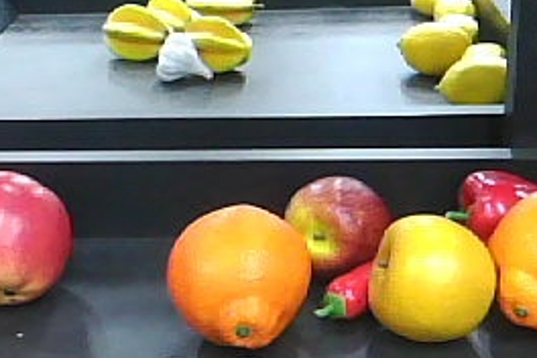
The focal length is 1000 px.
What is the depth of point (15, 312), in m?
0.735
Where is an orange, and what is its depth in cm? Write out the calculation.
Location: (241, 263)
Edges: (190, 224), (290, 325)
Span in pixels = √((290 − 190)² + (325 − 224)²) = 142 px
Real span ≈ 9.5 cm
Distance = focal length × real span ÷ span in pixels = 1000 × 9.5 ÷ 142 = 66.9 cm
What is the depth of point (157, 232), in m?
0.846
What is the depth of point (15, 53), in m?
1.407
